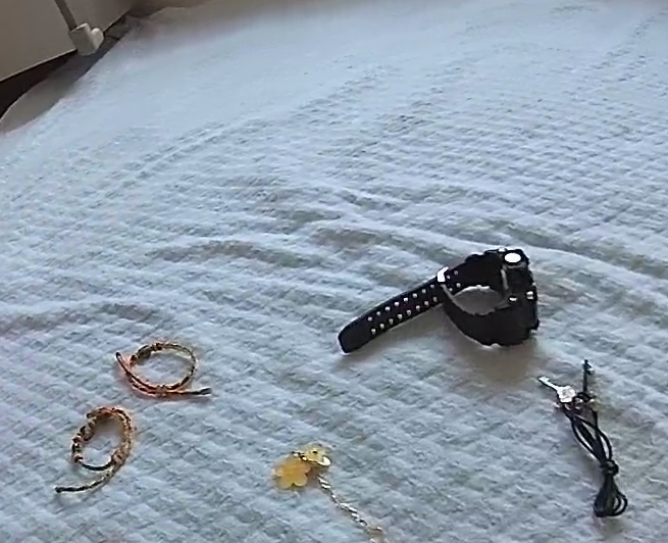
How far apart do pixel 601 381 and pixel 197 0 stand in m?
1.311

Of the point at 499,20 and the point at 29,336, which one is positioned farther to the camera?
the point at 499,20

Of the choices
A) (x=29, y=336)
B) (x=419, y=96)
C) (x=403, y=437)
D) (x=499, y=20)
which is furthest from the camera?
(x=499, y=20)

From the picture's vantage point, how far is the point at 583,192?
0.516 metres

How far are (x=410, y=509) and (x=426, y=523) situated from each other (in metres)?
0.012

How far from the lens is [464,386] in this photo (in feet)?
1.233

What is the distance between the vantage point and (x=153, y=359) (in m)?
0.453

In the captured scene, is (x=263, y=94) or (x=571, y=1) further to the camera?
(x=571, y=1)

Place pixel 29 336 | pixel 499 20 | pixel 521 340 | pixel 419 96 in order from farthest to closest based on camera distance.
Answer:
pixel 499 20
pixel 419 96
pixel 29 336
pixel 521 340

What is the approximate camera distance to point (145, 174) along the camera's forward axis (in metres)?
0.694

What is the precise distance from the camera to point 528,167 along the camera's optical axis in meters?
0.555

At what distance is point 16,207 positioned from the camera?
71.9cm

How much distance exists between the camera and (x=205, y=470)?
360 mm

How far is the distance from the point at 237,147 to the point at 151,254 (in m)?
0.186

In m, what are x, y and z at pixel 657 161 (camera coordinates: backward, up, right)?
(-0.540, 0.122, 0.307)

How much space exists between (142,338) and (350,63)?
0.508 meters

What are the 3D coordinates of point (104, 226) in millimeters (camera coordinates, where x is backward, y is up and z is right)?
(-621, 54, -233)

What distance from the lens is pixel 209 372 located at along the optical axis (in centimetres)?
42.6

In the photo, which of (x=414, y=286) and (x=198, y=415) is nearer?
(x=198, y=415)

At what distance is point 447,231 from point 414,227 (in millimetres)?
29

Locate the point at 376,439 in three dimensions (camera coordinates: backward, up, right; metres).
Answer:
(-0.357, -0.097, 0.026)

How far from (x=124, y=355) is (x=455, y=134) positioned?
0.386 metres

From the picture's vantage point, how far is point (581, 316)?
0.409 meters
